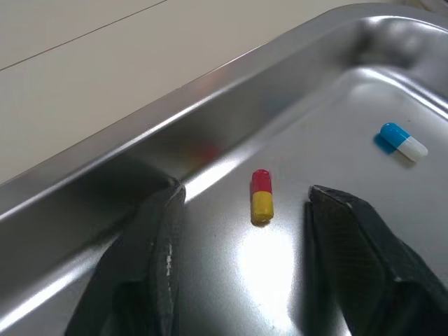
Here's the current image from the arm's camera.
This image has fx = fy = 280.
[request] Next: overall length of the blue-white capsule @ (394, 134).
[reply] 2.1 cm
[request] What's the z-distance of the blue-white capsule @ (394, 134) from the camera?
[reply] 11.7 cm
